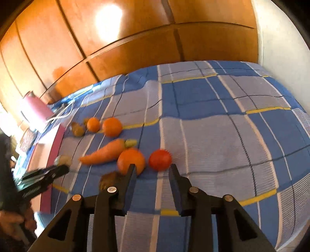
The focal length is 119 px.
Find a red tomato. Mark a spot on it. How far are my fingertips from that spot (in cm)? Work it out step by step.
Where the fingertips would meet: at (153, 168), depth: about 12.9 cm
Red tomato: at (160, 160), depth: about 14.8 cm
Forward = object depth - fingertip depth = 14.8 - 12.9 = 1.9 cm
Right of the fingertips: about 0.9 cm
Down from the fingertips: about -0.5 cm
Total distance = sqrt(forward^2 + right^2 + down^2) = sqrt(1.9^2 + 0.9^2 + (-0.5)^2) = 2.2 cm
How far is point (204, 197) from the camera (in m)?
0.065
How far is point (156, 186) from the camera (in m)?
0.145
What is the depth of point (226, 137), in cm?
15.8
